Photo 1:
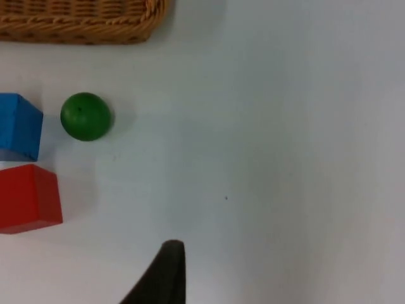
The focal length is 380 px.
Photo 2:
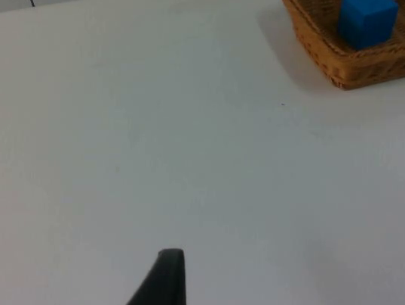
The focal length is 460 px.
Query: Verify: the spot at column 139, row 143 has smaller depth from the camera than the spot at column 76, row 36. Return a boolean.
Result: true
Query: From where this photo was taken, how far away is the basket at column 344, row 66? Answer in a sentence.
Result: From the lens, the basket at column 344, row 66 is about 0.525 m away.
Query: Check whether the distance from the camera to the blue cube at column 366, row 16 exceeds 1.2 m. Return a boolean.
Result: false
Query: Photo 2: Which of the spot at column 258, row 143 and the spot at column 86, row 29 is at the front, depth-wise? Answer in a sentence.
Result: From the camera's viewpoint, the closer of the spot at column 258, row 143 and the spot at column 86, row 29 is the spot at column 258, row 143.
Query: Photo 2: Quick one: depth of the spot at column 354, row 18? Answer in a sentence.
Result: The distance between the lens and the spot at column 354, row 18 is 0.583 m.
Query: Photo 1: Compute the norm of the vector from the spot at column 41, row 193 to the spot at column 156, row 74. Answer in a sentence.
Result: A straight line from the spot at column 41, row 193 to the spot at column 156, row 74 would be 0.160 m long.
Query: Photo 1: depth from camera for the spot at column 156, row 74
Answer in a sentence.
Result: The spot at column 156, row 74 lies at roughly 0.391 m from the camera.
